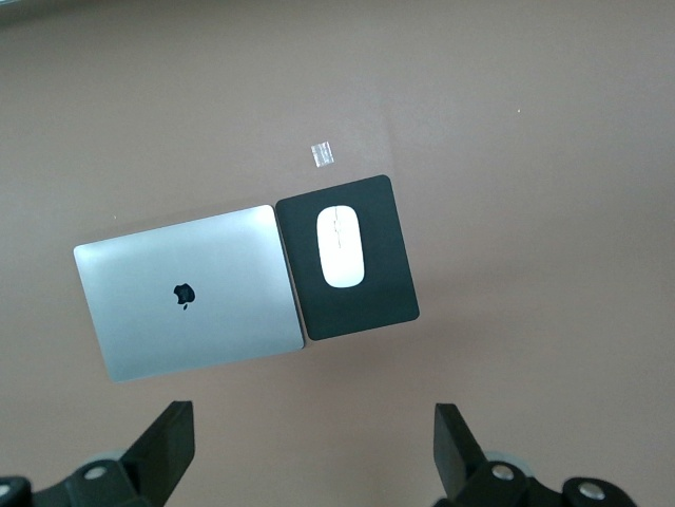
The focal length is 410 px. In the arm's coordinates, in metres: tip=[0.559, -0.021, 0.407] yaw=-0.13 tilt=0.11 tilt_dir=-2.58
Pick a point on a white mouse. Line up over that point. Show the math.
White mouse: at (339, 232)
Where the gripper would land: (357, 256)
Gap right in the picture: about -0.025 m
Gap up in the picture: about 0.033 m
Picture right, in the arm's axes = (cos(yaw), sin(yaw)) = (cos(-0.13), sin(-0.13)) = (0.992, -0.130)
Picture up, in the arm's axes = (-sin(yaw), cos(yaw)) = (0.130, 0.992)
Move = gap right * picture right + gap up * picture up = -0.025 * (0.992, -0.130) + 0.033 * (0.130, 0.992) = (-0.021, 0.036) m
Target = tip + move = (0.559, -0.021) + (-0.021, 0.036) = (0.538, 0.015) m
Distance to move = sqrt((-0.021)^2 + 0.036^2) = 0.042 m
Lined up to begin with (within 0.02 m)? 0.042 >= 0.02, so no
